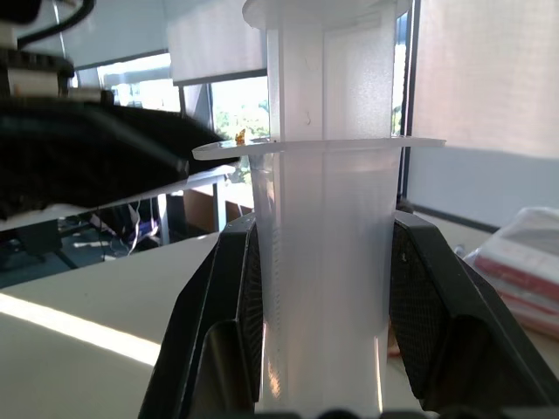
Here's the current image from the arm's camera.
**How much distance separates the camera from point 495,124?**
772 mm

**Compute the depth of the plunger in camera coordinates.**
74 mm

